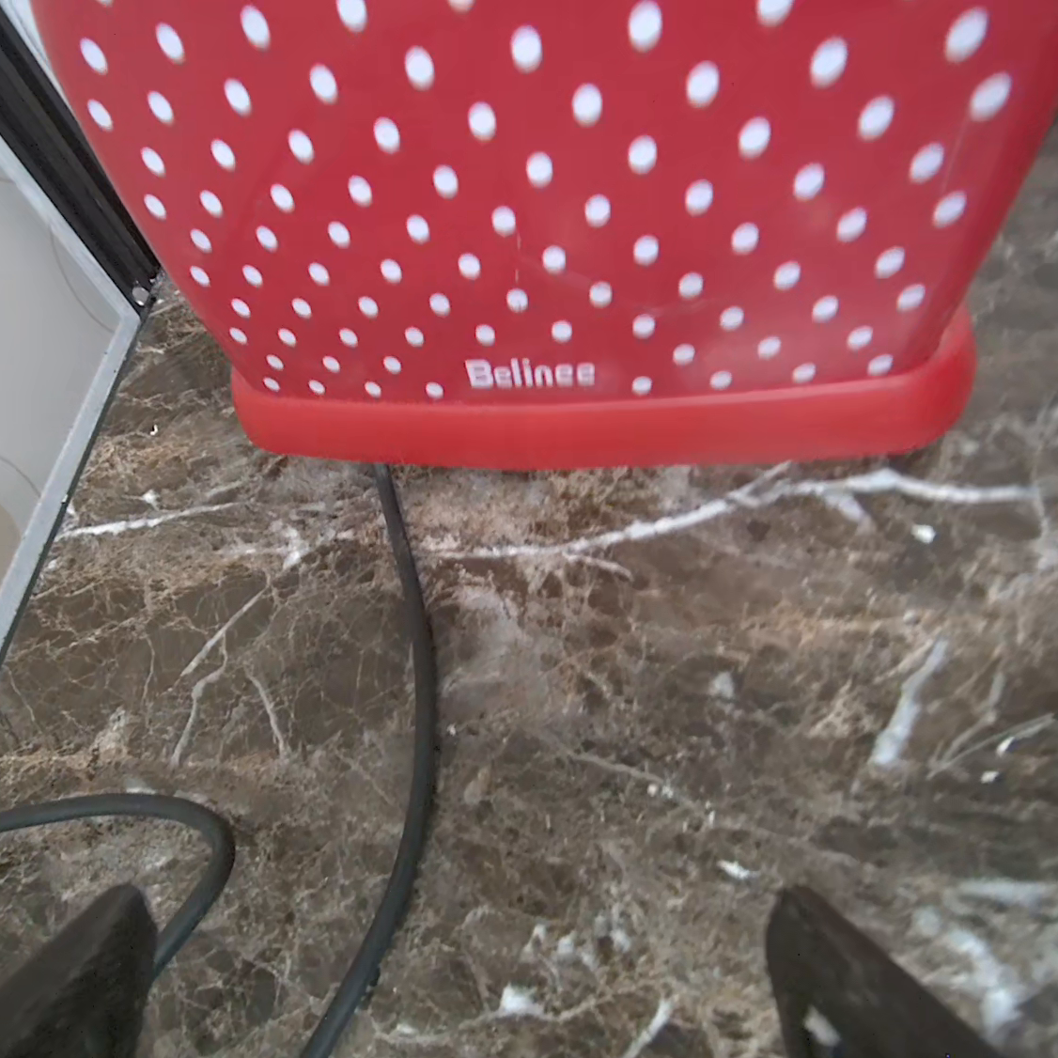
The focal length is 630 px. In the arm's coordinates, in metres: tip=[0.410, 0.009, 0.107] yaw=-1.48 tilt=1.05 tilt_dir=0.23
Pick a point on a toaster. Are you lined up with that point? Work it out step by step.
Toaster: pixel (539, 194)
Spot straight below the gripper: (543, 952)
Error right in the image ≈ 0.024 m
Error up in the image ≈ 0.149 m
Image right, in the arm's axes = (cos(yaw), sin(yaw)) = (cos(-1.48), sin(-1.48)) = (0.091, -0.996)
Image up, in the arm's axes = (-sin(yaw), cos(yaw)) = (0.996, 0.091)
Move = error right × image right + error up × image up = 0.024 × (0.091, -0.996) + 0.149 × (0.996, 0.091) = (0.151, -0.010) m
Goal = tip + move = (0.410, 0.009) + (0.151, -0.010) = (0.561, -0.001) m
Length of the move = √(0.151² + (-0.010)²) = 0.151 m
Lined up (within 0.02 m)? 0.151 ≥ 0.02, so no
